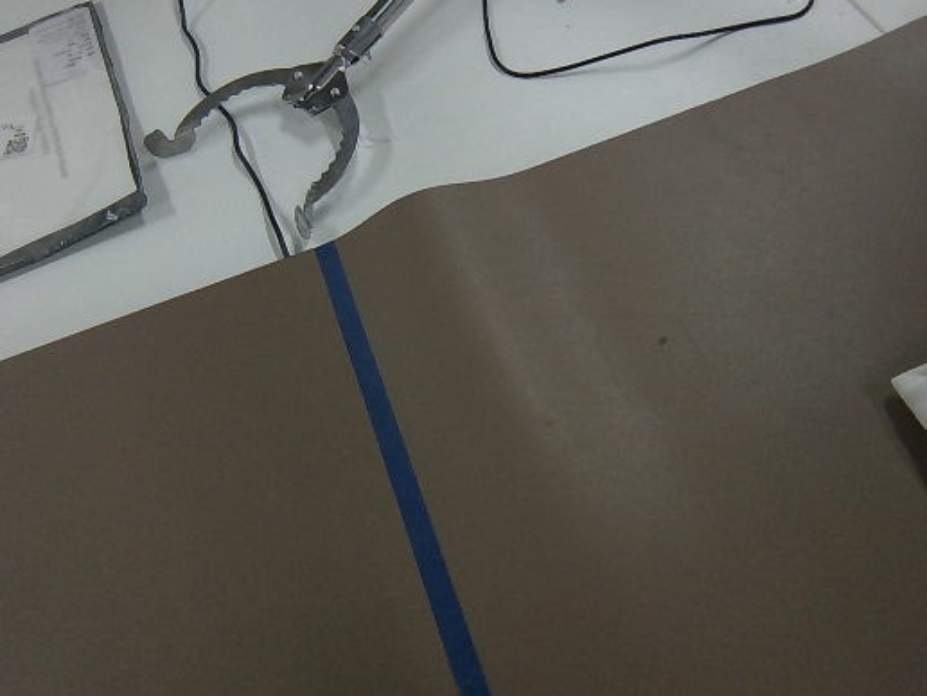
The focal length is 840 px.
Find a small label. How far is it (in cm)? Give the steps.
Location: (63, 42)
Edges: (37, 55), (95, 38)
Size in the image = sqrt((95 - 37)^2 + (55 - 38)^2) = 60 px
Real size: about 4.9 cm
Distance from the camera = focal length * real size / size in the image = 840 * 4.9 / 60 = 68.6 cm
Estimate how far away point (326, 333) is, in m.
0.37
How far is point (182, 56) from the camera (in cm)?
65.6
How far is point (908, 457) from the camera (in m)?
0.31
